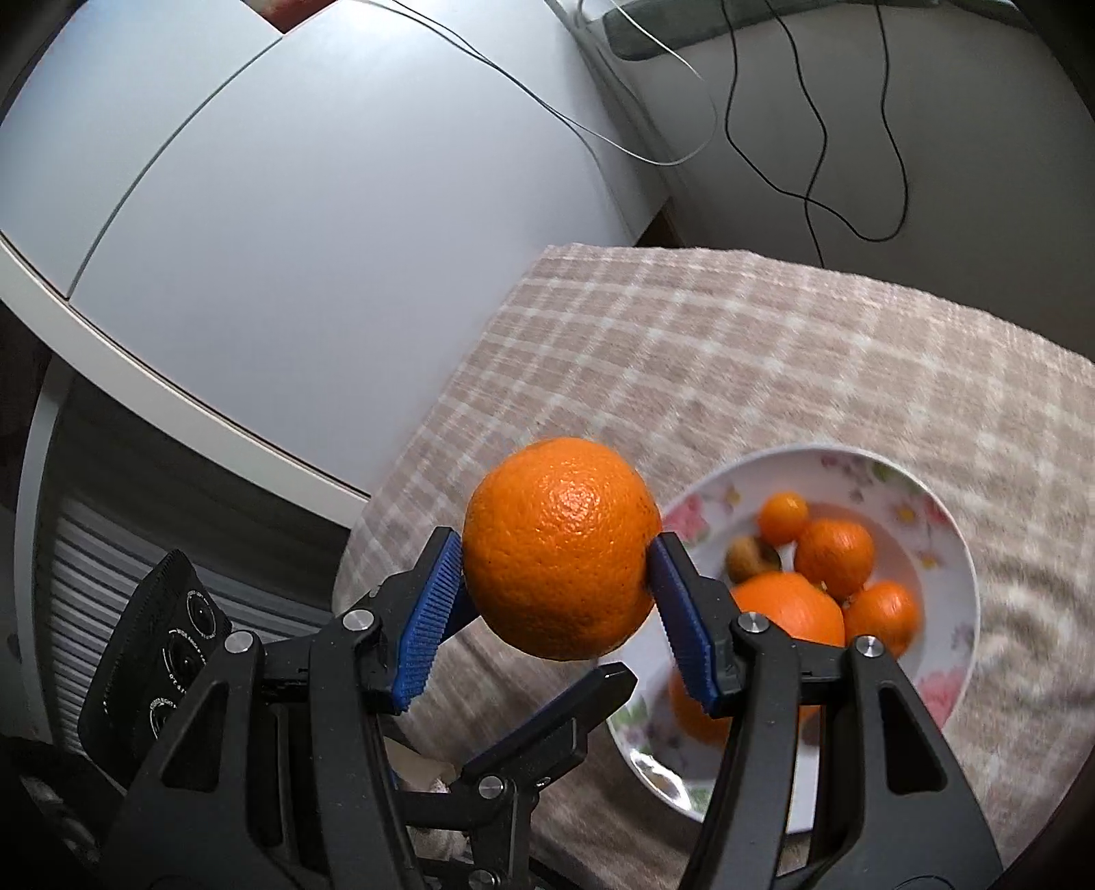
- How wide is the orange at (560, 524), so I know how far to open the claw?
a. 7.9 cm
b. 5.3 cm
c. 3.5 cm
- b.
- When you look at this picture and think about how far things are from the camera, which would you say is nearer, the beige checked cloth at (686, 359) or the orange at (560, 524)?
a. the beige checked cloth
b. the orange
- b.
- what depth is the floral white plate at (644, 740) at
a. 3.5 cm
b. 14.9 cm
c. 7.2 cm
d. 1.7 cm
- b.
